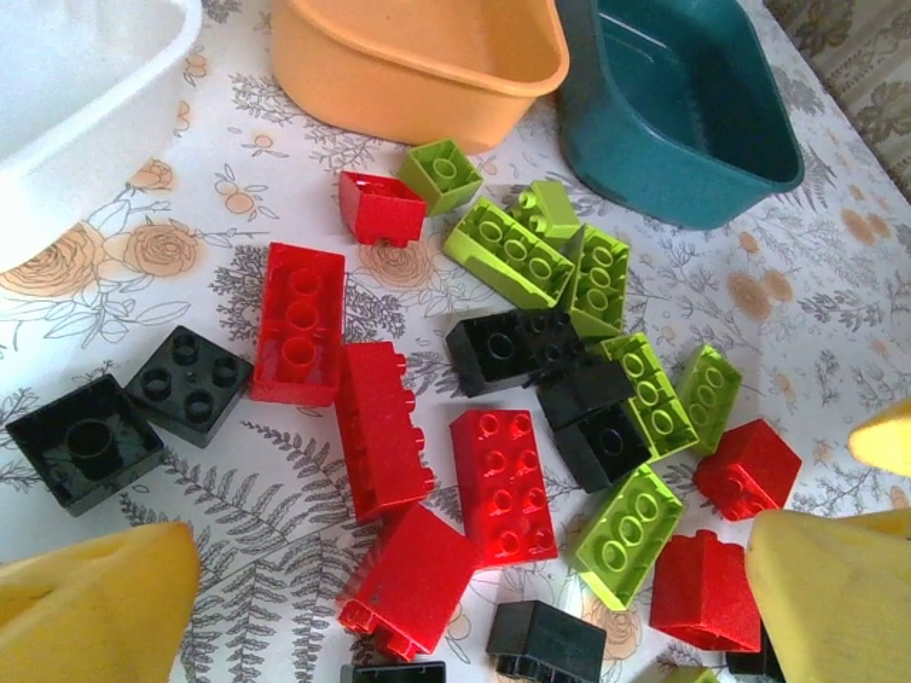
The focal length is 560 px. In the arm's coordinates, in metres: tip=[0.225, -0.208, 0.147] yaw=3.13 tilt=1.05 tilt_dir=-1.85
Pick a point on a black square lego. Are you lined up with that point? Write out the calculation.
Black square lego: pixel (87, 441)
Going straight down, the gripper lands at: (318, 611)
Offset right in the image ≈ -0.084 m
Offset up in the image ≈ 0.045 m
Image right, in the arm's axes = (cos(yaw), sin(yaw)) = (cos(3.13), sin(3.13)) = (-1.000, 0.012)
Image up, in the arm's axes = (-sin(yaw), cos(yaw)) = (-0.012, -1.000)
Move = offset right · image right + offset up · image up = -0.084 · (-1.000, 0.012) + 0.045 · (-0.012, -1.000) = (0.083, -0.046) m
New position = tip + move = (0.225, -0.208) + (0.083, -0.046) = (0.308, -0.254) m
Distance to move = √(0.083² + (-0.046)²) = 0.095 m
Lined up (within 0.02 m)? 0.095 ≥ 0.02, so no
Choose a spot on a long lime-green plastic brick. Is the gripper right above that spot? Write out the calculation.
Long lime-green plastic brick: pixel (624, 537)
Going straight down, the gripper lands at: (318, 611)
Offset right in the image ≈ 0.134 m
Offset up in the image ≈ 0.033 m
Image right, in the arm's axes = (cos(yaw), sin(yaw)) = (cos(3.13), sin(3.13)) = (-1.000, 0.012)
Image up, in the arm's axes = (-sin(yaw), cos(yaw)) = (-0.012, -1.000)
Move = offset right · image right + offset up · image up = 0.134 · (-1.000, 0.012) + 0.033 · (-0.012, -1.000) = (-0.134, -0.031) m
New position = tip + move = (0.225, -0.208) + (-0.134, -0.031) = (0.091, -0.239) m
Distance to move = √((-0.134)² + (-0.031)²) = 0.138 m
Lined up (within 0.02 m)? 0.138 ≥ 0.02, so no
